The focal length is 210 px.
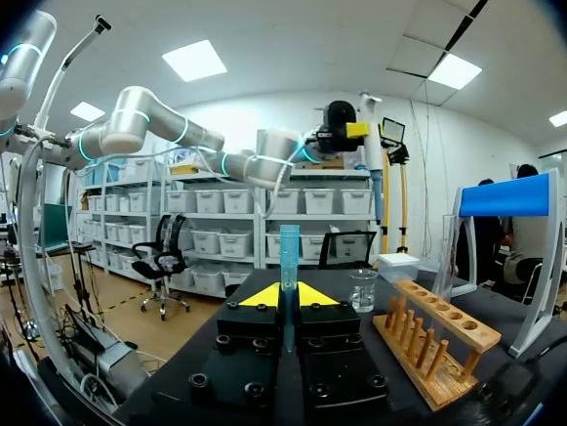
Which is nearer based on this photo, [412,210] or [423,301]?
[423,301]

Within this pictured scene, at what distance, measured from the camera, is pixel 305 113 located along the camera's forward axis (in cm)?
241.0

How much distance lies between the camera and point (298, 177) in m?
2.101

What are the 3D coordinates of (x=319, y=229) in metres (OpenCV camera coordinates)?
(0.396, 0.177, 2.242)

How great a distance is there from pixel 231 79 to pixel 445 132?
10.121 ft

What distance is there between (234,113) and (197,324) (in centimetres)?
253.9

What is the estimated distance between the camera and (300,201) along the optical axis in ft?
6.499

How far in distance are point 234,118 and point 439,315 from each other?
2.865 m

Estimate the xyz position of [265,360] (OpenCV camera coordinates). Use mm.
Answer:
(-7, 55, 62)

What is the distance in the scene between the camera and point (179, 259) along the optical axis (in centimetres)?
172.8

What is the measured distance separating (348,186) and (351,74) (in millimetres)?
1387

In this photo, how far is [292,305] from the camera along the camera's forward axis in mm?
112

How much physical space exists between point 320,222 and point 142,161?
2324 millimetres

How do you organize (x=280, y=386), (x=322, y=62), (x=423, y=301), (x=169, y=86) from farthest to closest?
(x=169, y=86)
(x=322, y=62)
(x=423, y=301)
(x=280, y=386)

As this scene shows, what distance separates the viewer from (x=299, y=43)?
1.542 m

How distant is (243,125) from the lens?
2.506m

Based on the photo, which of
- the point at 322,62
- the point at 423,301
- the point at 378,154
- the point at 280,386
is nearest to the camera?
the point at 280,386

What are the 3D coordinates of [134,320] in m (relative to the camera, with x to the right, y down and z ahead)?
(-1.347, 0.968, 1.294)

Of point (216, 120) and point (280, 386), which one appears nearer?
point (280, 386)

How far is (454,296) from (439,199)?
248.9 centimetres

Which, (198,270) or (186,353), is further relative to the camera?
(198,270)

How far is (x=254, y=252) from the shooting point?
1.950 m

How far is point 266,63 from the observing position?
6.207ft
